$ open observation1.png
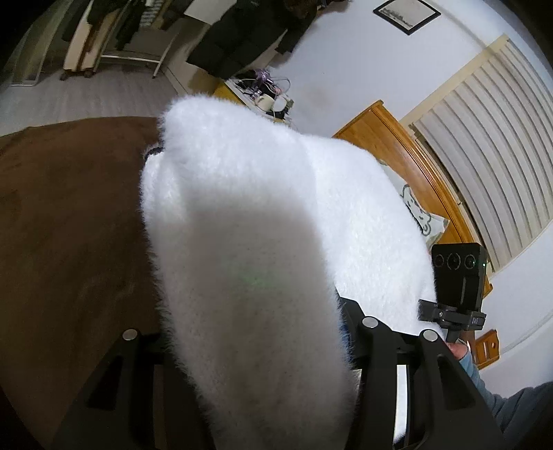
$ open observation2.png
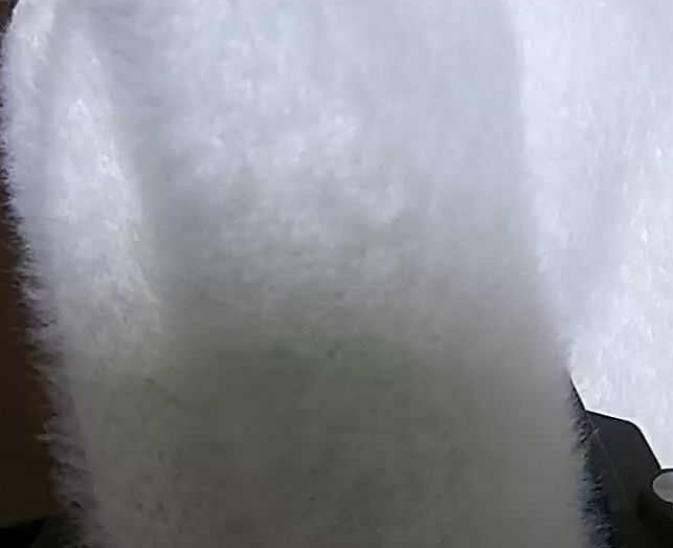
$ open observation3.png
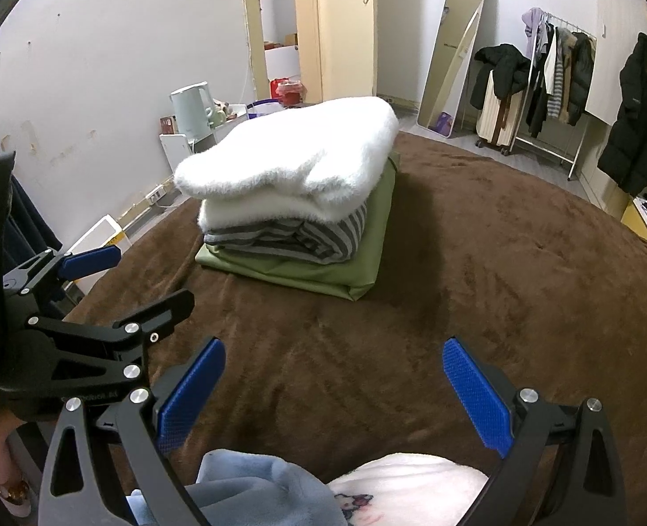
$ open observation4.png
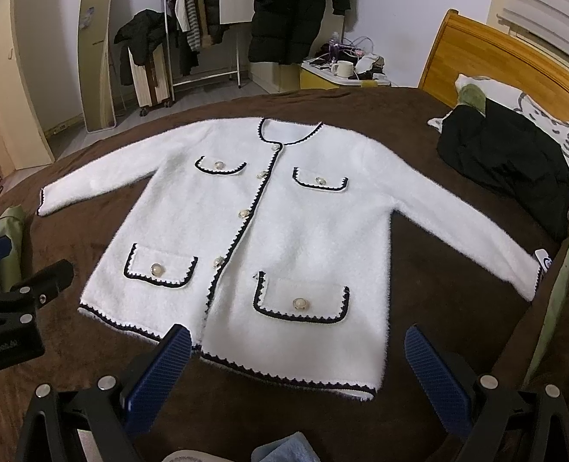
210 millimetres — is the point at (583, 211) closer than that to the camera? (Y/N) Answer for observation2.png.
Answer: Y.
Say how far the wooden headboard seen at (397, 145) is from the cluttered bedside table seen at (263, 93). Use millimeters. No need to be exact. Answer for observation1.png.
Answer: Estimated: 870 millimetres.
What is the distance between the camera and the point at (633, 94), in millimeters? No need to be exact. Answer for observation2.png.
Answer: Approximately 139 millimetres.
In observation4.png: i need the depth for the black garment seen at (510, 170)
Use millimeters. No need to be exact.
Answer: About 498 millimetres from the camera.
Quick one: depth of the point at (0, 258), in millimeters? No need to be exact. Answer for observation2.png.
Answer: 315 millimetres from the camera.
